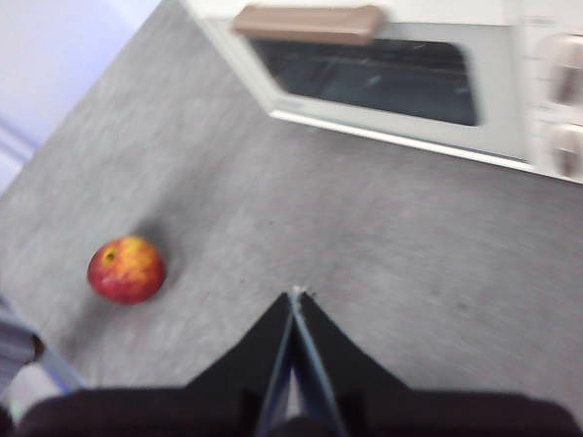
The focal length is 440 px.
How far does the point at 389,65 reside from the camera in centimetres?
34.6

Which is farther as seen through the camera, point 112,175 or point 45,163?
point 45,163

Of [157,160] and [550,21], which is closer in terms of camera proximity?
[550,21]

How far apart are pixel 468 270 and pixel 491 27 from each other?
0.19m

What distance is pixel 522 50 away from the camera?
0.26m

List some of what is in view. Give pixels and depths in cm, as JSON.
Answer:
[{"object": "apple", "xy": [126, 268], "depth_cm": 47.3}]

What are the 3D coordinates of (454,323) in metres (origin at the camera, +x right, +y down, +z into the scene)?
(0.131, 0.085, 0.357)

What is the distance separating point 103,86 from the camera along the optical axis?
83.0 centimetres

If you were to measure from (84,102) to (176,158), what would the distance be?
332 millimetres

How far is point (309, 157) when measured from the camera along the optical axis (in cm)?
51.6

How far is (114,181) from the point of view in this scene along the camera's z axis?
26.04 inches

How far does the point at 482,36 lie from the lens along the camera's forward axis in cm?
27.0

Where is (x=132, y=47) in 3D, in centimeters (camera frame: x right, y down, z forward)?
(-30.6, -32.9, 85.9)

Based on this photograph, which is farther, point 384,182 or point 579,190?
point 384,182

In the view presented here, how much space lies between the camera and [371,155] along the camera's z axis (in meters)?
0.48

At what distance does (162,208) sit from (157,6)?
54.3 cm

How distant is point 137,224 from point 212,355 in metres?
0.23

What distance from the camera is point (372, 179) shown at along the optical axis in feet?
1.51
